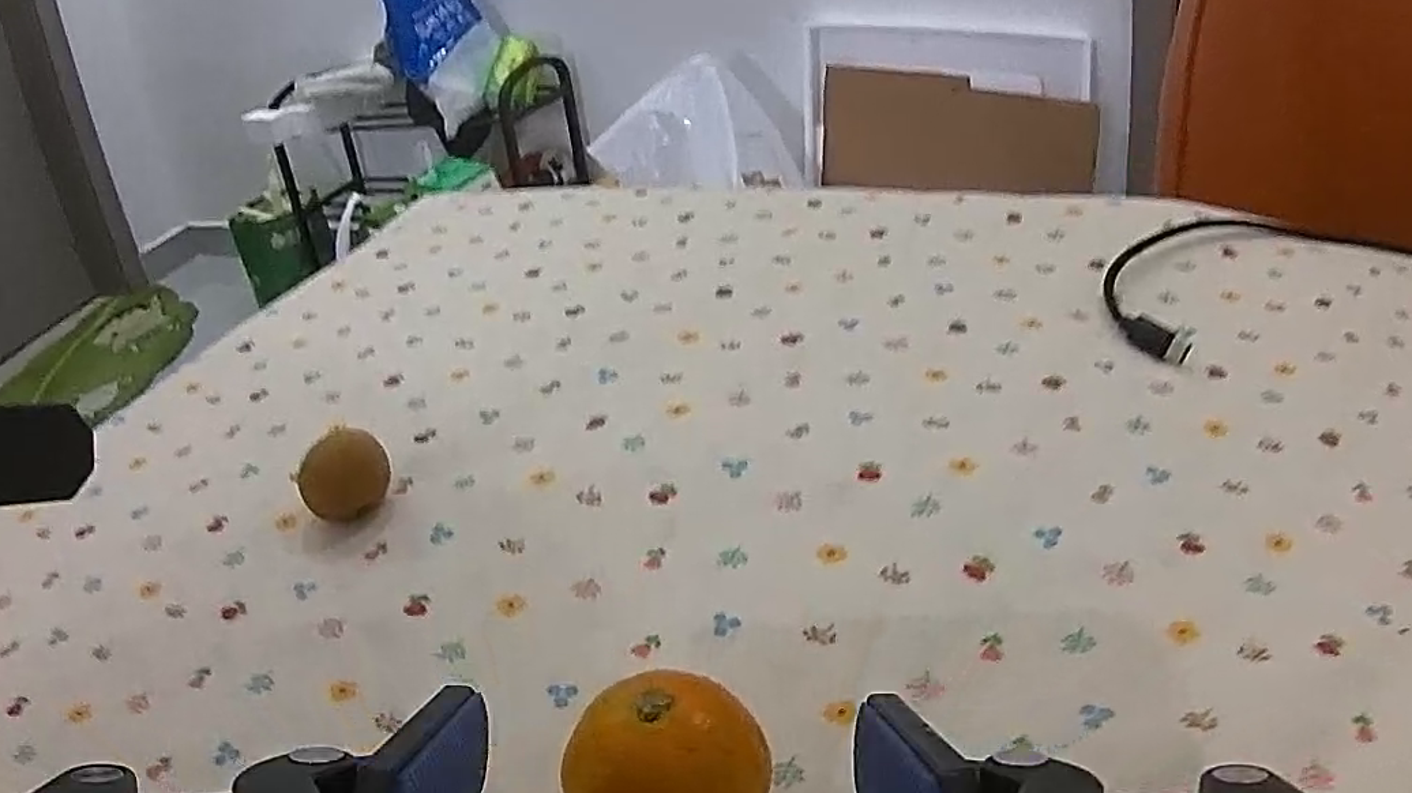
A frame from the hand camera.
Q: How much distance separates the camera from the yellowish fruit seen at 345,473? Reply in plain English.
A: The camera is 28.5 centimetres from the yellowish fruit seen at 345,473.
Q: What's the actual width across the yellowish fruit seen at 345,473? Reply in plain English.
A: Around 2.9 centimetres across.
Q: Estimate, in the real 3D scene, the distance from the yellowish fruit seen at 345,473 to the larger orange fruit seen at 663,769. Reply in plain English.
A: Approximately 15.4 centimetres.
